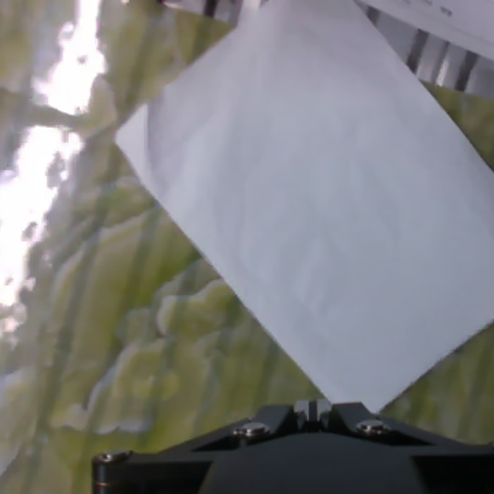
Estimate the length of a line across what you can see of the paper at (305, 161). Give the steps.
Physical span ~ 29.0 cm
Edge pixels: (212, 48), (457, 346)
Span in the image = sqrt((457 - 212)**2 + (346 - 48)**2) = 386 px
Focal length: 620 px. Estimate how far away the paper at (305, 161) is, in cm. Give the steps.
Depth = focal length * physical span / span in the image = 620 * 29.0 / 386 = 46.6 cm
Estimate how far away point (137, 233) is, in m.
0.475
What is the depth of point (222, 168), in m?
0.469
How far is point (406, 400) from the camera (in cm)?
47.4
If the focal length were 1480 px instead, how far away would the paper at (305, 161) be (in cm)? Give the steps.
Depth = focal length * physical span / span in the image = 1480 * 29.0 / 386 = 111.2 cm
